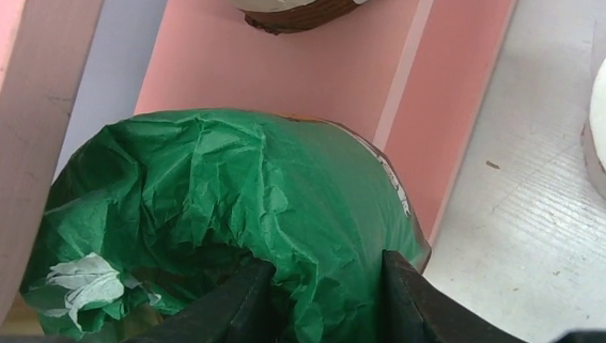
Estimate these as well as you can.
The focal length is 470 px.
Find the distance between pixel [368, 146] and the camera. Round it. Don't use digits.
Answer:
six inches
Find the distance between pixel [82, 166] and the camera. Round it. Don't use digits.
Answer:
five inches
Find the distance between pixel [466, 171] and the camera. Round it. Don't use digits.
Answer:
fifteen inches
Find the distance between pixel [235, 71] and the camera. Round it. Don't use digits.
Answer:
eleven inches
Find the distance between pixel [175, 339] and the camera. Round it. Don't use digits.
Answer:
three inches
Find the distance between pixel [481, 276] and the camera. Round it. Don't use digits.
Answer:
fifteen inches
depth of pixel [410, 291]
Round it. Don't use digits.
Answer:
four inches
